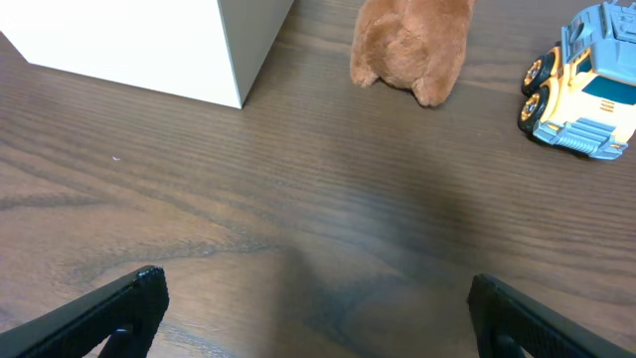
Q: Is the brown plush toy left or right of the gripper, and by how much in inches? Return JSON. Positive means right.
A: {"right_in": 2.5}
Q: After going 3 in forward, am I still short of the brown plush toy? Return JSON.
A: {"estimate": true}
